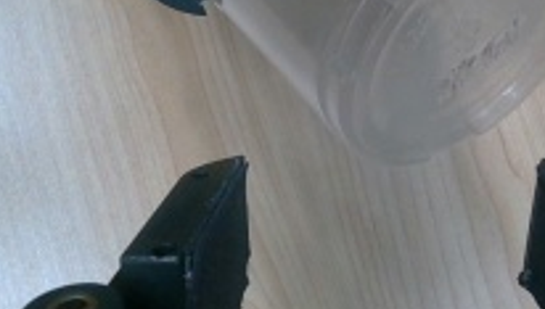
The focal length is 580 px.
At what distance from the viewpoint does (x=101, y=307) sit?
6.8 centimetres

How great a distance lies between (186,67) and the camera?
237 millimetres

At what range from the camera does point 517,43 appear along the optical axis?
9.2cm

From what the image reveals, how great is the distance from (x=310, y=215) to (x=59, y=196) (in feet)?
0.313

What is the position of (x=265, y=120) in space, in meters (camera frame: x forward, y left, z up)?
(0.237, 0.002, 0.014)

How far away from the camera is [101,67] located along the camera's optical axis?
0.764 ft

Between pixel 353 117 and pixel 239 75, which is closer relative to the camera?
pixel 353 117

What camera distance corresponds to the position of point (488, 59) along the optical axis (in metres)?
0.092

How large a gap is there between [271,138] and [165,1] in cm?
12.0

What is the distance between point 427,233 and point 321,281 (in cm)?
4.9

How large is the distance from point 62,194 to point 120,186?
0.069 ft

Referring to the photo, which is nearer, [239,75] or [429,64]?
[429,64]

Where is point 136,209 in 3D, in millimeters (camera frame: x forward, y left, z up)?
(225, 51, -21)

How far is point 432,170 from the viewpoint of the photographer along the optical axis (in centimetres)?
24.1

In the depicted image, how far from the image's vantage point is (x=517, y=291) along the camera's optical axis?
0.235 meters

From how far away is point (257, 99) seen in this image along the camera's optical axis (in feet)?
0.780

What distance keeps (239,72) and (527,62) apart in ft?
0.505

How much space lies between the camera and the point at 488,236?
9.39 inches

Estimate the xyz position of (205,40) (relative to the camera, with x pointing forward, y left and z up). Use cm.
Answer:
(23.9, 2.6, 4.6)

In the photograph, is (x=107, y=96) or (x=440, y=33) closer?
(x=440, y=33)
